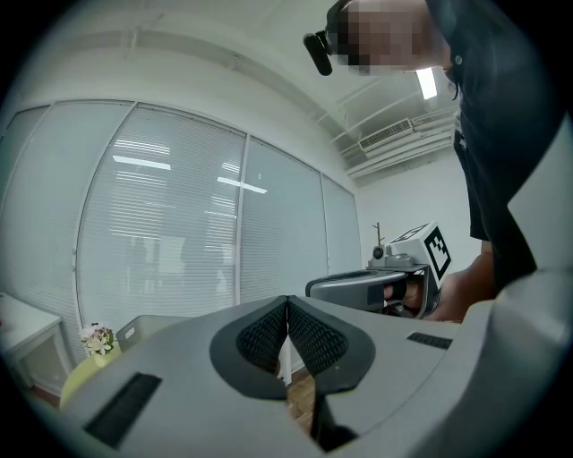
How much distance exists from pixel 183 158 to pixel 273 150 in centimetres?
86.0

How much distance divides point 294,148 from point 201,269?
1.59 meters

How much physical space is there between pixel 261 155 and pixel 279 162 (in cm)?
21.0

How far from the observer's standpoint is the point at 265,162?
1.20m

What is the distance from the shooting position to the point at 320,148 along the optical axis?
188.6 centimetres

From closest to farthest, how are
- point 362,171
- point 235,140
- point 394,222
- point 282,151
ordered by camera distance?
point 235,140 → point 282,151 → point 394,222 → point 362,171

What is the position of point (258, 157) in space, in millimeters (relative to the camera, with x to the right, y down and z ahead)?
(-267, -684, 1156)

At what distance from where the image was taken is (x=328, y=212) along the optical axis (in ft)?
5.59

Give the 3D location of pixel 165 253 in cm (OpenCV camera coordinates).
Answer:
(-72.1, 13.3, 63.9)

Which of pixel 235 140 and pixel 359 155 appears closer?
pixel 235 140

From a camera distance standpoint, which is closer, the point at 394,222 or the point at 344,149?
the point at 394,222

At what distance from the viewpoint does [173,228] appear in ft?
2.26

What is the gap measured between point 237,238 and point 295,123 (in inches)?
69.19

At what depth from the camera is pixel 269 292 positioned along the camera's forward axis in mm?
1020

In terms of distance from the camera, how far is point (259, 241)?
1.04m

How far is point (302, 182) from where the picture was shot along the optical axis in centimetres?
148.3

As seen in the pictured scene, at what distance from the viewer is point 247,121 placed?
3.707ft

